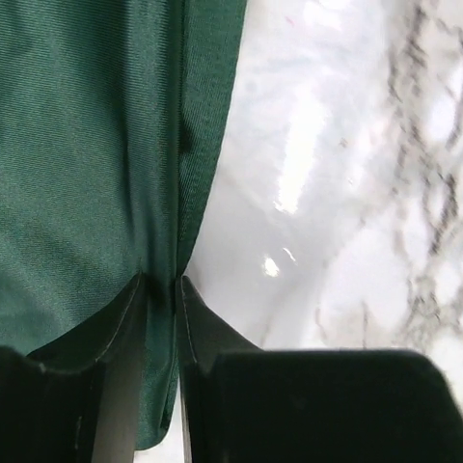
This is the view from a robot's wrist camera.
the marble sideways correction: right 7 cm
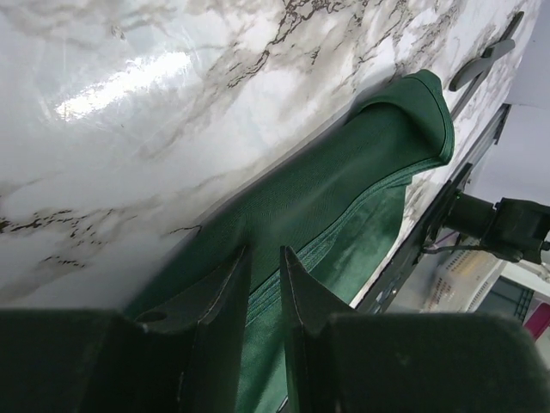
the marble near 146,107 sideways correction: left 3 cm
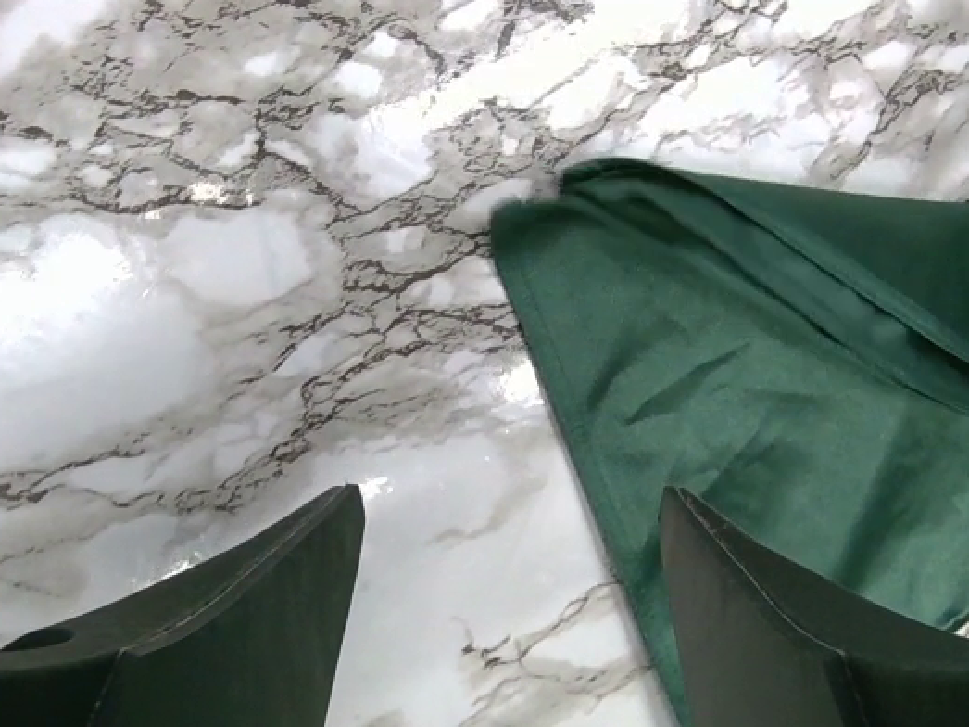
the marble sideways correction: left 7 cm
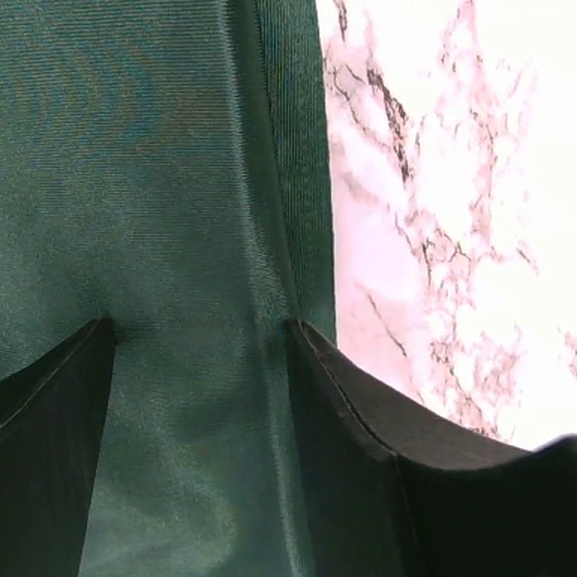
the marble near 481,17 sideways correction: right 7 cm
